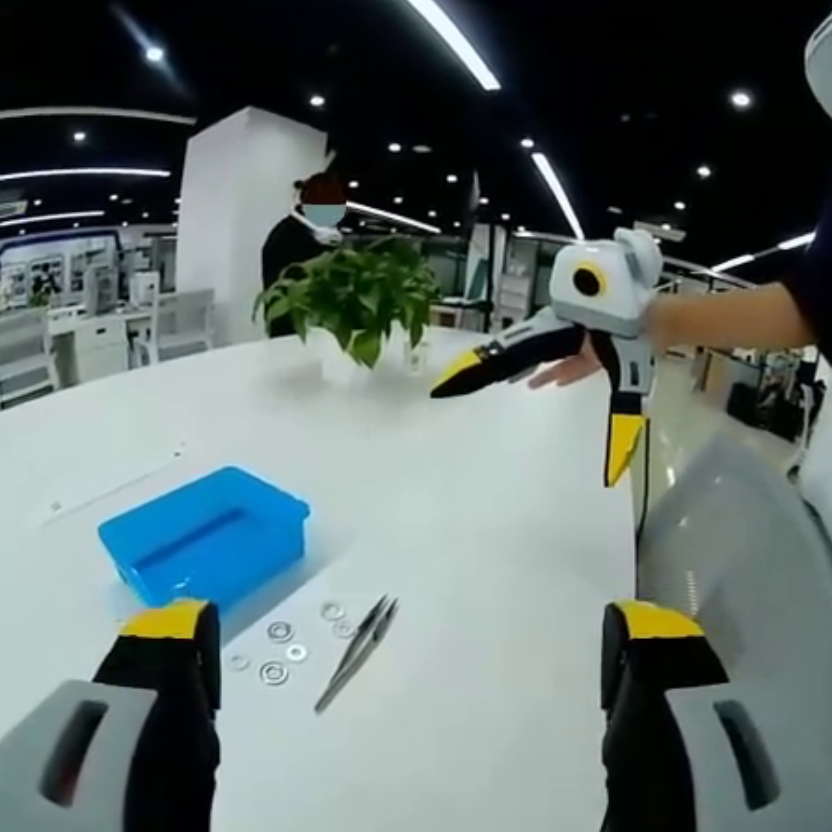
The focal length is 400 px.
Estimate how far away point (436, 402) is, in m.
0.802
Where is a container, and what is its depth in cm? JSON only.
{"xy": [211, 540], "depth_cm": 34.1}
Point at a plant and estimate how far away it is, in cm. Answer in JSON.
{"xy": [348, 291], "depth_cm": 70.9}
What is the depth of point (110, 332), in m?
1.975
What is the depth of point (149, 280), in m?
2.802
